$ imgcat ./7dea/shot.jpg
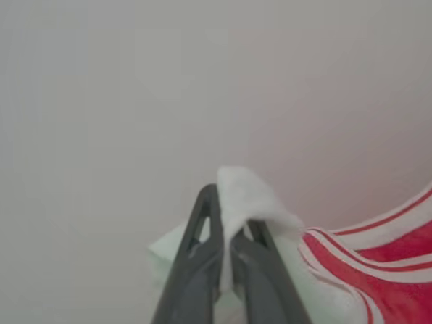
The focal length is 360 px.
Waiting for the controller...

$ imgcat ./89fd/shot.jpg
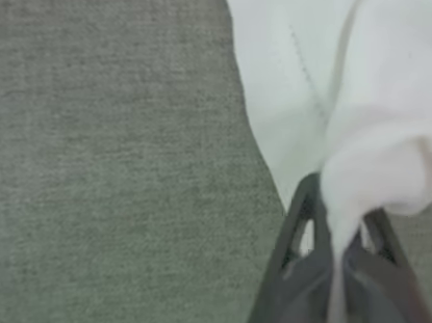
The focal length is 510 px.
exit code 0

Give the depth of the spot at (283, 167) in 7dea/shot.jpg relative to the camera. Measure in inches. ~11.2 inches
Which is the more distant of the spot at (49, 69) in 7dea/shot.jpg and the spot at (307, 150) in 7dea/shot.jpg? the spot at (307, 150) in 7dea/shot.jpg
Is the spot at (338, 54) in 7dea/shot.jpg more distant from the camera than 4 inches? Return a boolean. true
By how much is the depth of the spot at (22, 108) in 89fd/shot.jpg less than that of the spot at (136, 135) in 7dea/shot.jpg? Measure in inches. 5.3 inches
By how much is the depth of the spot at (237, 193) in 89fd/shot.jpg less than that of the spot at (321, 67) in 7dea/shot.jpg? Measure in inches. 5.3 inches
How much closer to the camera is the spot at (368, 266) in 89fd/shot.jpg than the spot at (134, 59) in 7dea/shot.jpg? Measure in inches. 6.4 inches
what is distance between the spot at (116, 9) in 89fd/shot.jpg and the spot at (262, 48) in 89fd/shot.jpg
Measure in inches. ~1.4 inches
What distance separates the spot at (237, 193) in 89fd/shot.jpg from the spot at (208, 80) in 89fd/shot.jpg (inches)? ~1.1 inches
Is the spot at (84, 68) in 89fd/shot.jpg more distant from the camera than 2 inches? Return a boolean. true
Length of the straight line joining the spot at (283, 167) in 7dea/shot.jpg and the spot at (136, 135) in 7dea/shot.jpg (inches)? ~4.6 inches
